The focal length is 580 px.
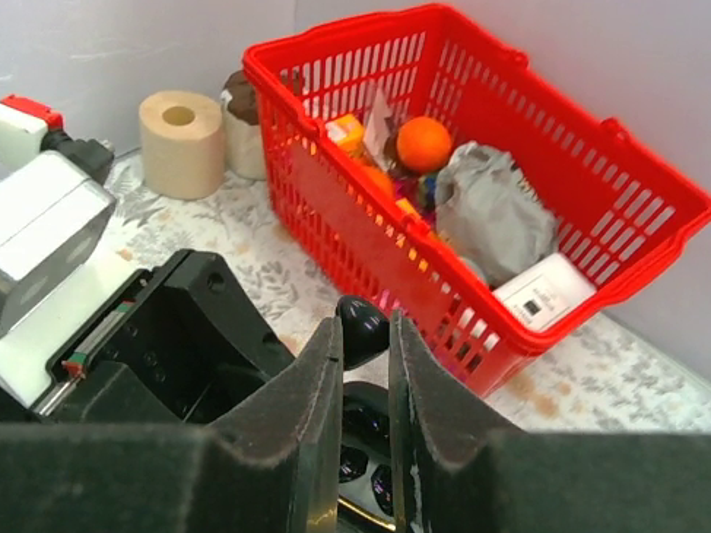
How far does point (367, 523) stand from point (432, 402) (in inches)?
5.11

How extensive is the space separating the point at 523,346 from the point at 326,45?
432 millimetres

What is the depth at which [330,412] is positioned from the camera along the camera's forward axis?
94mm

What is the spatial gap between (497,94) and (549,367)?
35.7cm

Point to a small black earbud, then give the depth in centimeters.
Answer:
(362, 323), 14.9 centimeters

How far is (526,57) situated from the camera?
0.699 meters

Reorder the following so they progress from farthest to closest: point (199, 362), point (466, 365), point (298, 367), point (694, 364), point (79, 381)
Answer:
point (694, 364)
point (466, 365)
point (199, 362)
point (79, 381)
point (298, 367)

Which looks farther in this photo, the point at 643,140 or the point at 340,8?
the point at 340,8

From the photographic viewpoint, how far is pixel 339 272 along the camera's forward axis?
701 millimetres

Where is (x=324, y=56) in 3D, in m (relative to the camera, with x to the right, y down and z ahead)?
(-0.037, -0.252, 0.684)

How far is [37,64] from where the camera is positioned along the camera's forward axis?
2.290ft

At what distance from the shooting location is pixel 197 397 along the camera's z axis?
0.226 meters

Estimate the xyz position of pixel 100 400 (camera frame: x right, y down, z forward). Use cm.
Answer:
(-7.4, 3.9, 16.9)

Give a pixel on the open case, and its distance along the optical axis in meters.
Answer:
[375,466], 0.206 meters

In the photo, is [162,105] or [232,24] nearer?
[162,105]

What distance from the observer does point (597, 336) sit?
75.7 centimetres

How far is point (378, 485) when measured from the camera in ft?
0.656

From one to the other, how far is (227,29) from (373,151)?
0.313 m

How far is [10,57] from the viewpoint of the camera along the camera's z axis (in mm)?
671
